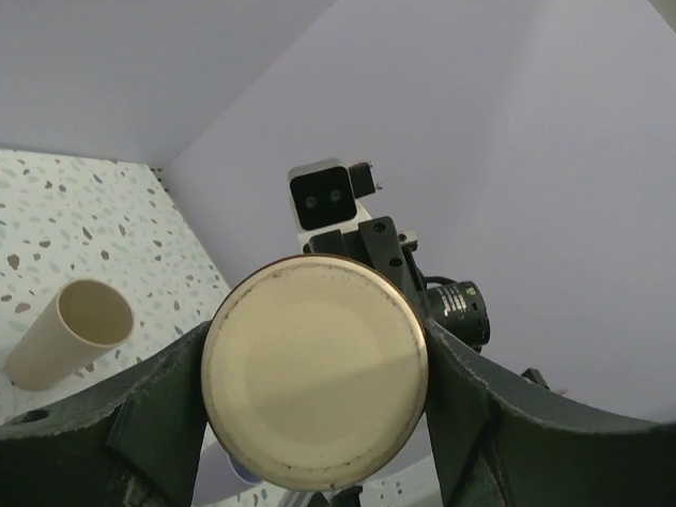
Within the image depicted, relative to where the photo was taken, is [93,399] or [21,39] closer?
[93,399]

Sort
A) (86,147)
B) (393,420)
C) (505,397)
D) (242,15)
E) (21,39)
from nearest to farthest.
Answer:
1. (505,397)
2. (393,420)
3. (21,39)
4. (242,15)
5. (86,147)

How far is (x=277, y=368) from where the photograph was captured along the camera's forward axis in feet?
0.38

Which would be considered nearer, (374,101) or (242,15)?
(242,15)

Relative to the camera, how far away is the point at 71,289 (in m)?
0.45

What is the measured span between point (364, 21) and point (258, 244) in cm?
51.3

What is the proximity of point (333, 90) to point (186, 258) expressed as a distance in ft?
1.51

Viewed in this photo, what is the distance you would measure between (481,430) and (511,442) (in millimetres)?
14

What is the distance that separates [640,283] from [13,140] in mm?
1066

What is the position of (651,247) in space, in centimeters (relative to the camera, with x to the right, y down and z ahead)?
(54.1, -1.0, 70.3)

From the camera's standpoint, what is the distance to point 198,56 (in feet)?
2.44

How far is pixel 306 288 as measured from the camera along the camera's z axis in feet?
0.39

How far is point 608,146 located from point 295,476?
0.80 metres

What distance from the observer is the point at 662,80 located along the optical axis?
67.3 cm

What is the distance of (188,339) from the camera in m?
0.12

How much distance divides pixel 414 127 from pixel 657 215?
0.45 metres

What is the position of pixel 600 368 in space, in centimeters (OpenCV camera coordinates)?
(48.3, 21.1, 75.1)

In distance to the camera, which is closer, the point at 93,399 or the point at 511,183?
the point at 93,399

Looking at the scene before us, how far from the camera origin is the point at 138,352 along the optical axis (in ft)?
2.03

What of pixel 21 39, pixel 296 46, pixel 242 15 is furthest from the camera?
pixel 296 46

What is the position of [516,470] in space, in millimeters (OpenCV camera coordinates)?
(28, 34, 64)

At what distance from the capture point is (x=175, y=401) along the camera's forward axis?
0.11 meters

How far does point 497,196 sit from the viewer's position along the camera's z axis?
30.63 inches
